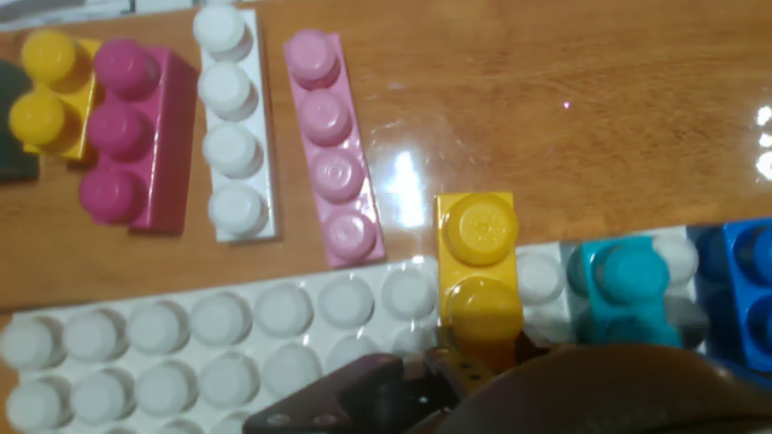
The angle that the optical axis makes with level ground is 85°.
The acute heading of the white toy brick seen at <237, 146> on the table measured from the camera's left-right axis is 84°.
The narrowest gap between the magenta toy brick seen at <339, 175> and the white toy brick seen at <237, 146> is 13 mm.
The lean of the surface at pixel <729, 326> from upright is 5°.
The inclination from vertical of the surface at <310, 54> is 87°.
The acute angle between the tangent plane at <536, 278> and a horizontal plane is 13°.
